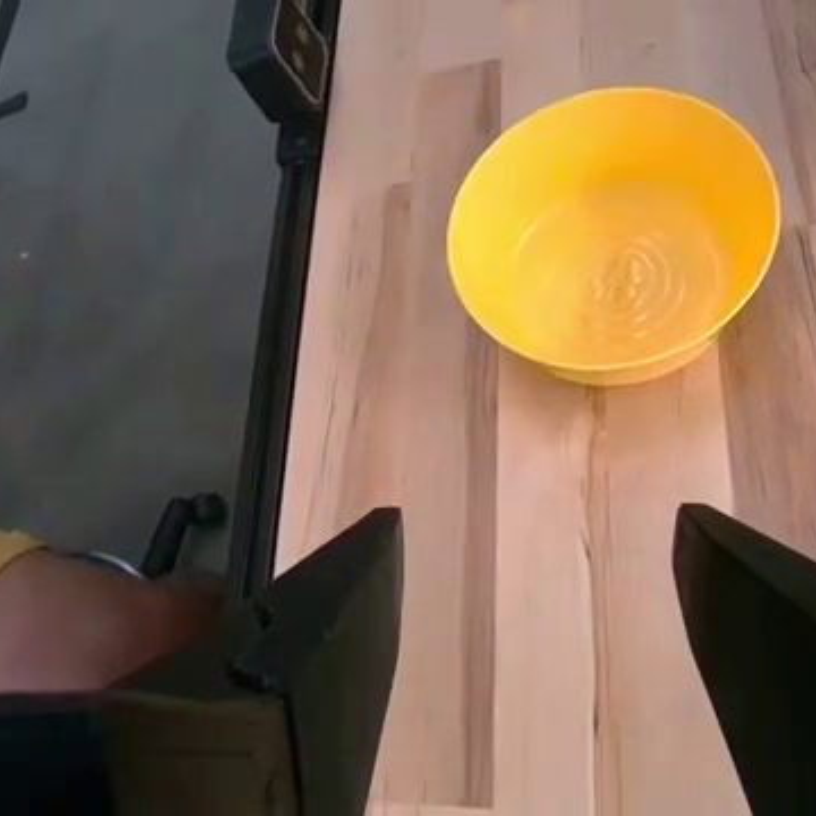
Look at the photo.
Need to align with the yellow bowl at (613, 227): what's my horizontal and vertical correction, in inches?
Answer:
right by 1.9 and up by 0.7
